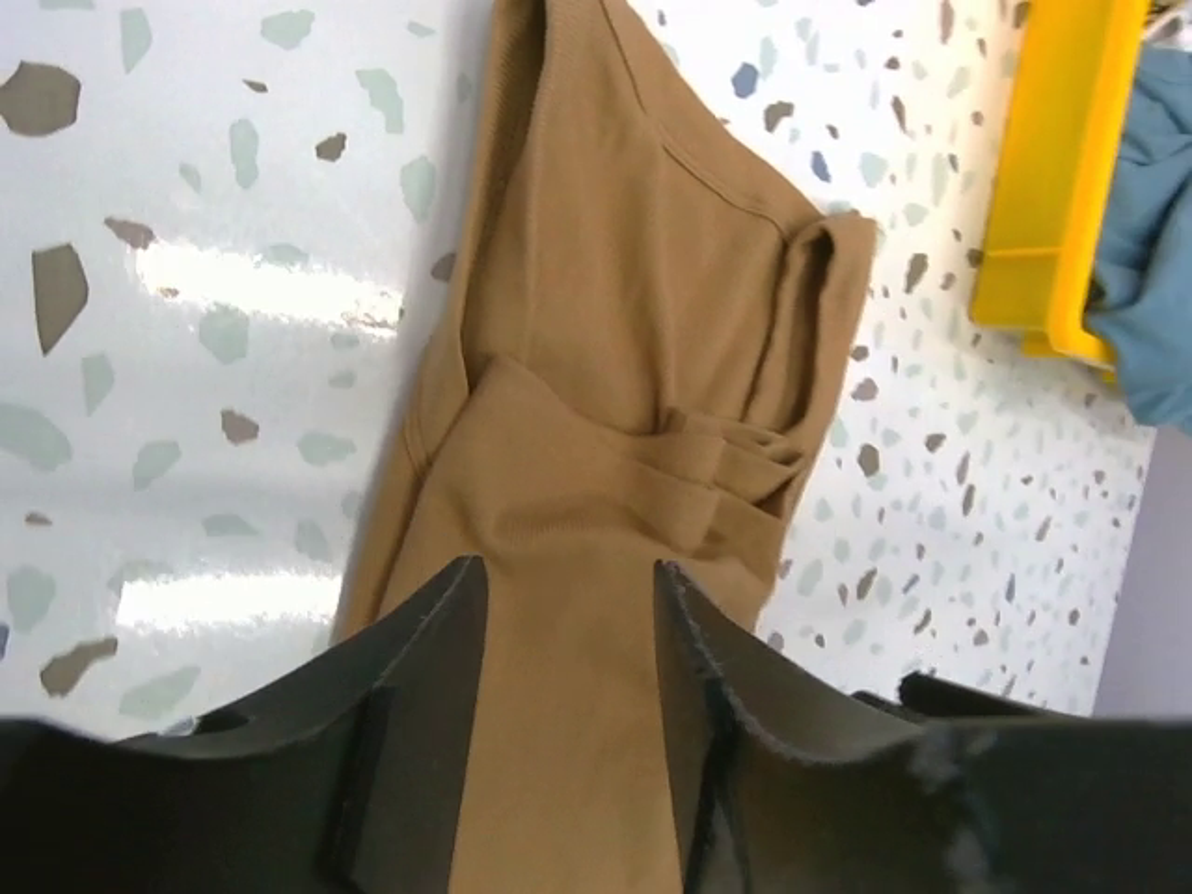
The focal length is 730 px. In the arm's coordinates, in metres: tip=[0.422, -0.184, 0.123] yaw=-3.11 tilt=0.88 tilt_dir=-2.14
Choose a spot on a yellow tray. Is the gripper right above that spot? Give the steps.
Yellow tray: at (1083, 45)
Going straight down, the gripper lands at: (399, 490)
Error right in the image ≈ 0.352 m
Error up in the image ≈ 0.201 m
Image right, in the arm's axes = (cos(yaw), sin(yaw)) = (cos(-3.11), sin(-3.11)) = (-1.000, -0.032)
Image up, in the arm's axes = (-sin(yaw), cos(yaw)) = (0.032, -1.000)
Move = error right * image right + error up * image up = 0.352 * (-1.000, -0.032) + 0.201 * (0.032, -1.000) = (-0.346, -0.212) m
New position = tip + move = (0.422, -0.184) + (-0.346, -0.212) = (0.076, -0.396) m
Length of the move = sqrt((-0.346)^2 + (-0.212)^2) = 0.406 m
Lined up (within 0.02 m)? 0.406 >= 0.02, so no
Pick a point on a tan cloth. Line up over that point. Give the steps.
Tan cloth: at (626, 392)
Going straight down, the gripper lands at: (399, 490)
Error right in the image ≈ 0.088 m
Error up in the image ≈ 0.028 m
Image right, in the arm's axes = (cos(yaw), sin(yaw)) = (cos(-3.11), sin(-3.11)) = (-1.000, -0.032)
Image up, in the arm's axes = (-sin(yaw), cos(yaw)) = (0.032, -1.000)
Move = error right * image right + error up * image up = 0.088 * (-1.000, -0.032) + 0.028 * (0.032, -1.000) = (-0.087, -0.031) m
New position = tip + move = (0.422, -0.184) + (-0.087, -0.031) = (0.335, -0.215) m
Length of the move = sqrt((-0.087)^2 + (-0.031)^2) = 0.092 m
Lined up before the move (within 0.02 m)? 0.092 >= 0.02, so no
